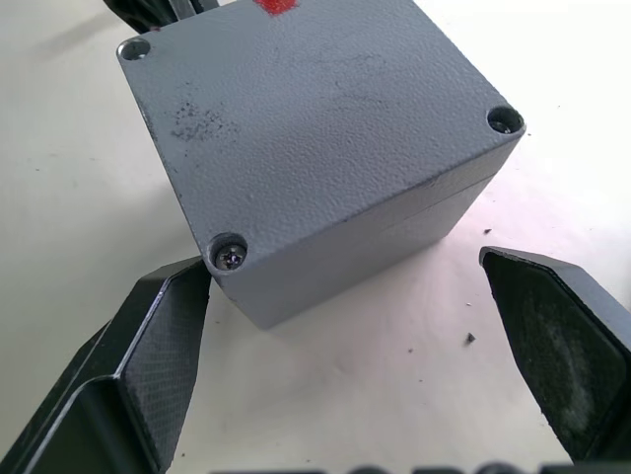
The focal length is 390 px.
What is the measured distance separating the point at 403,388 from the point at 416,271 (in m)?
0.038

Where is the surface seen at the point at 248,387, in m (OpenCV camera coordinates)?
(-0.021, 0.046, 0.118)

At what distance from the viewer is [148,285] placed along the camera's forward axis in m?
0.078

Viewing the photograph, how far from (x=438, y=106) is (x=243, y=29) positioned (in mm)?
55

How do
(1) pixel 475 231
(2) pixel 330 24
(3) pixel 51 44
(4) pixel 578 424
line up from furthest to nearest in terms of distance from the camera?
(3) pixel 51 44 > (1) pixel 475 231 > (2) pixel 330 24 > (4) pixel 578 424

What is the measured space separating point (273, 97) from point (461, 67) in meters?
0.045

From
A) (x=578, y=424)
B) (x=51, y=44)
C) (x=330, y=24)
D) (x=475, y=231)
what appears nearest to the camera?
(x=578, y=424)

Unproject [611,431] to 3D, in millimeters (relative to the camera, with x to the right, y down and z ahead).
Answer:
(47, 31, 61)

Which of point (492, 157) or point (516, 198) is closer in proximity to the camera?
point (492, 157)

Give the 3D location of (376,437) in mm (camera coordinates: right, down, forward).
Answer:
(17, 59, 112)

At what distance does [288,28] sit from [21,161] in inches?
5.10

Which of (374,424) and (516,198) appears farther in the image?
(516,198)

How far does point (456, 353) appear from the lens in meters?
0.121

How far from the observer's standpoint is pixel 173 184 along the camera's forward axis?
0.083 meters

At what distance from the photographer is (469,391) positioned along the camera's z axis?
0.380 ft

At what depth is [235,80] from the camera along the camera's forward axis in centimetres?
9.4

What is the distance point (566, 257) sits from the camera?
0.132m

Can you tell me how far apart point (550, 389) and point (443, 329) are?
50 millimetres

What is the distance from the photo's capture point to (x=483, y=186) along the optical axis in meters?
0.103

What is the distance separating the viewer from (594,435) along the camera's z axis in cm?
6.4

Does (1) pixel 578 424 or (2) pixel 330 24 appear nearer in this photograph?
(1) pixel 578 424

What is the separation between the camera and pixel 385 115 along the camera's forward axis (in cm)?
8.6
